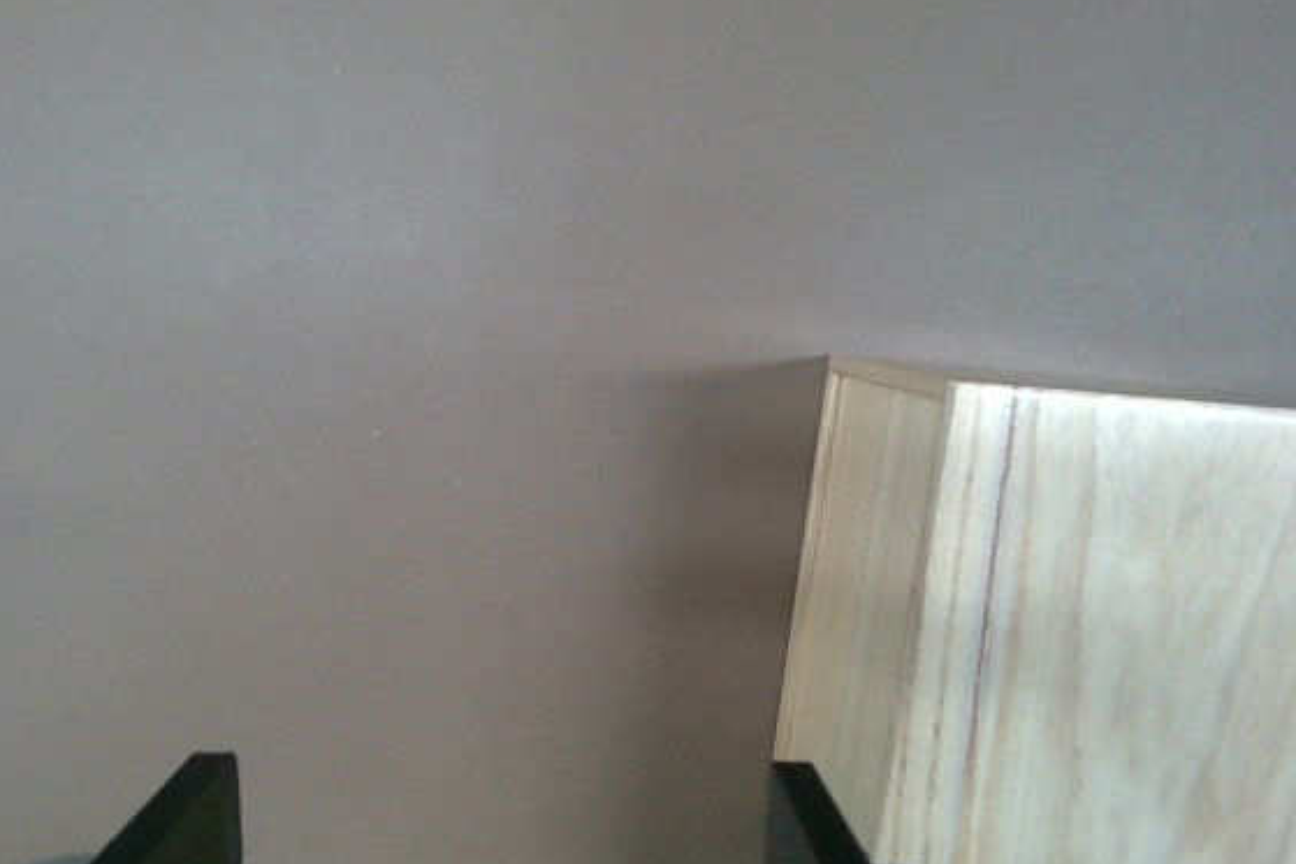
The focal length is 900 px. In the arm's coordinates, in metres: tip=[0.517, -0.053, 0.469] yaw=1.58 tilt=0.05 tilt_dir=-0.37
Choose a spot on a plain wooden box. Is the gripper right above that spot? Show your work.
Plain wooden box: pixel (1042, 693)
Going straight down, the gripper lands at: (561, 467)
Error right in the image ≈ 0.238 m
Error up in the image ≈ -0.088 m
Image right, in the arm's axes = (cos(yaw), sin(yaw)) = (cos(1.58), sin(1.58)) = (-0.009, 1.000)
Image up, in the arm's axes = (-sin(yaw), cos(yaw)) = (-1.000, -0.009)
Move = error right × image right + error up × image up = 0.238 × (-0.009, 1.000) + (-0.088) × (-1.000, -0.009) = (0.086, 0.239) m
New position = tip + move = (0.517, -0.053) + (0.086, 0.239) = (0.603, 0.186) m
Length of the move = √(0.086² + 0.239²) = 0.254 m
Lined up (within 0.02 m)? 0.254 ≥ 0.02, so no
